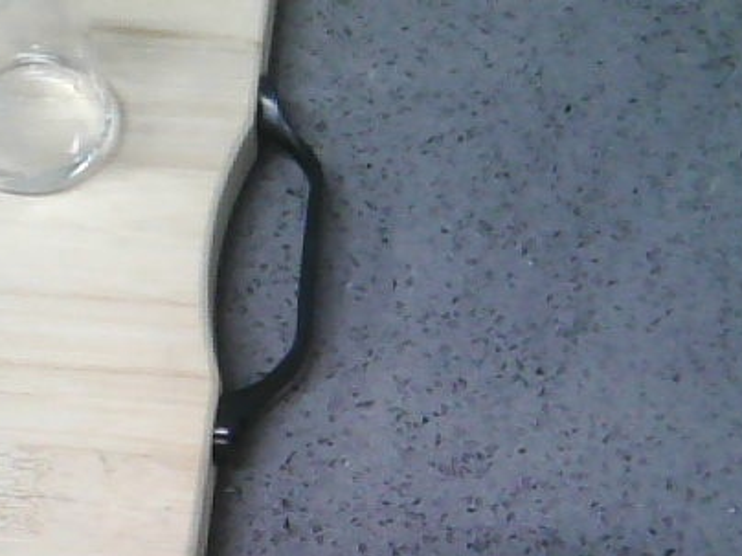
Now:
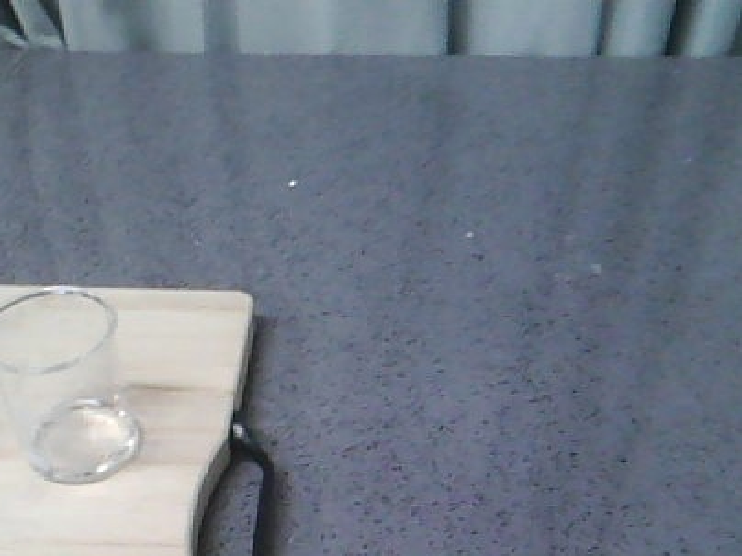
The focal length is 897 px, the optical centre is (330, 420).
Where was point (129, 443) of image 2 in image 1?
[105, 128]
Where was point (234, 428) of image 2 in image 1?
[263, 105]
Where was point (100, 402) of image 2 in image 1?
[54, 60]
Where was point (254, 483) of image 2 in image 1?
[293, 192]
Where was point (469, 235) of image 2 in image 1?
out of view
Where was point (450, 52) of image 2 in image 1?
out of view
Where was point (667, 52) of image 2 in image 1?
out of view
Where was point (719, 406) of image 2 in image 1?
out of view
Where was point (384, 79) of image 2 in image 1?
out of view
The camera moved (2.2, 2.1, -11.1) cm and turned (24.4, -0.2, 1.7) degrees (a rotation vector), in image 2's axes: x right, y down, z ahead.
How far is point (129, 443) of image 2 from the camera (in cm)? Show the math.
Same point in image 1: (105, 128)
Lens distortion: small
With the camera's turn undone = (105, 128) rotated by (-24.4, 0.2, -1.7) degrees = (115, 527)
Disparity in y = 527 - 443 = 84 px
Pixels from centre = 527 - 420 = 107 px
Depth = (focal length * move down - pixels from centre * move ahead) / disparity = (897 * 2.1 - 107 * (-11.1)) / 84 = (1883.7 - (-1187.7)) / 84 = 3071.4 / 84 = 36.6 cm
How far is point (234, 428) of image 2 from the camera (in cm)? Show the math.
Same point in image 1: (263, 105)
Lens distortion: small
With the camera's turn undone = (263, 105) rotated by (-24.4, 0.2, -1.7) degrees = (266, 501)
Disparity in y = 501 - 428 = 73 px
Pixels from centre = 501 - 420 = 81 px
Depth = (focal length * move down - pixels from centre * move ahead) / disparity = (897 * 2.1 - 81 * (-11.1)) / 73 = (1883.7 - (-899.1)) / 73 = 2782.8 / 73 = 38.1 cm
